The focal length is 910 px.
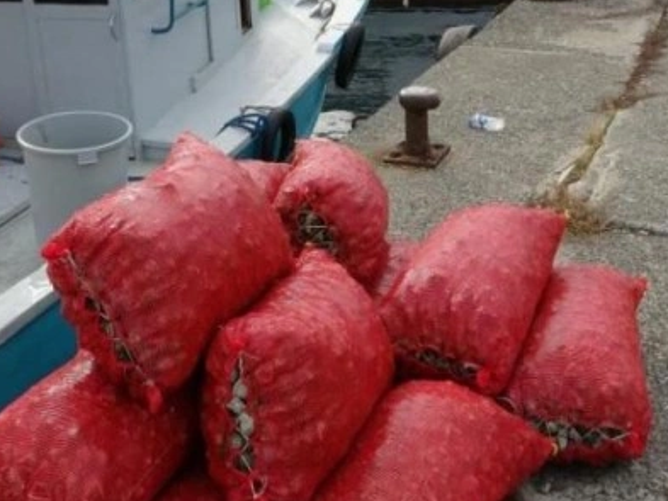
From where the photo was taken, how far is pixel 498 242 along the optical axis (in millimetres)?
2794

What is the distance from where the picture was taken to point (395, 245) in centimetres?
331

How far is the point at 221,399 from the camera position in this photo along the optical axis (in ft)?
6.60

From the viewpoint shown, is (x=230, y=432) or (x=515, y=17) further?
(x=515, y=17)

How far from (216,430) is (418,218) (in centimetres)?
234

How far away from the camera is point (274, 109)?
215 inches

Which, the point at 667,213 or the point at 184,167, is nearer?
the point at 184,167

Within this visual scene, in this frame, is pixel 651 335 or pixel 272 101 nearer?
pixel 651 335

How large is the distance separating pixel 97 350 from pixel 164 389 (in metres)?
0.18

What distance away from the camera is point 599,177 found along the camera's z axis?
4.70 meters

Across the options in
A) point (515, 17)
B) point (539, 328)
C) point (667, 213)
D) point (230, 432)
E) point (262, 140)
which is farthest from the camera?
point (515, 17)

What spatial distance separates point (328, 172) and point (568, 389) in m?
0.99

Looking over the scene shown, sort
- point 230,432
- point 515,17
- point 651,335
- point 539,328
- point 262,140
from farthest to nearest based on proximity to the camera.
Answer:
1. point 515,17
2. point 262,140
3. point 651,335
4. point 539,328
5. point 230,432

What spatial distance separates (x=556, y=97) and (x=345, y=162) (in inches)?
128

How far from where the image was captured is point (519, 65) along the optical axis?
21.3 feet

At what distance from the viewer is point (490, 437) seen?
234 centimetres

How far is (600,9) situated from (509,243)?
583cm

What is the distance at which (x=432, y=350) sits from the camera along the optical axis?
8.44ft

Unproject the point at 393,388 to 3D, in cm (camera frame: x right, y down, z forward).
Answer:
(16, 38, 250)

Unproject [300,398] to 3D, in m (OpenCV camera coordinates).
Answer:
(-0.07, 0.32, 2.01)

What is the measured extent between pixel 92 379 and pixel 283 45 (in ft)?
17.2

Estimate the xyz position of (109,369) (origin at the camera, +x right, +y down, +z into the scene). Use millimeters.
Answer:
(-513, 272, 2083)

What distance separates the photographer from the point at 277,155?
18.4 feet
